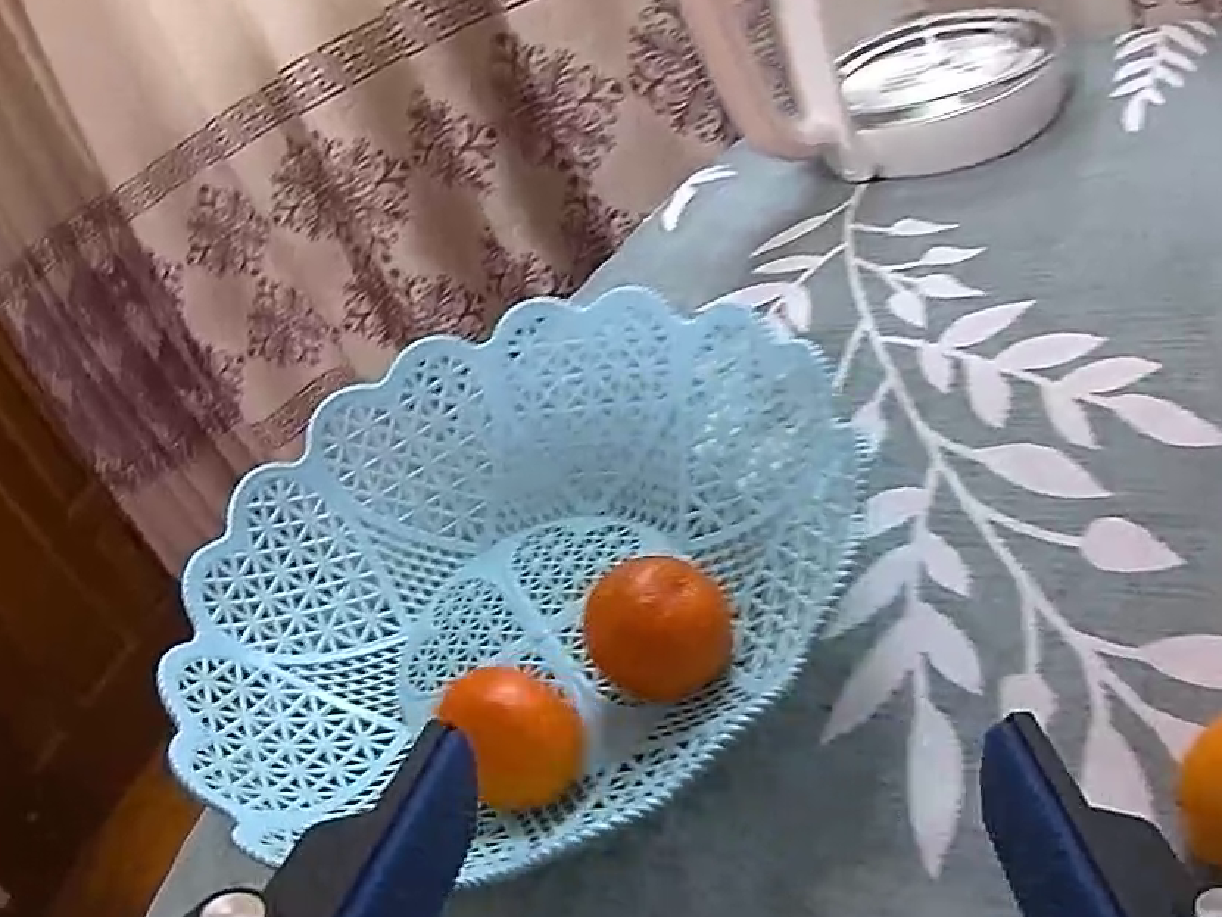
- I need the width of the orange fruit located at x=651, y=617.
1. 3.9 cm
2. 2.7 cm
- 1
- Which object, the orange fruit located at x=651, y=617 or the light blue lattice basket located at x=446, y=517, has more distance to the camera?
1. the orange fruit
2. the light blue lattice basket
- 2
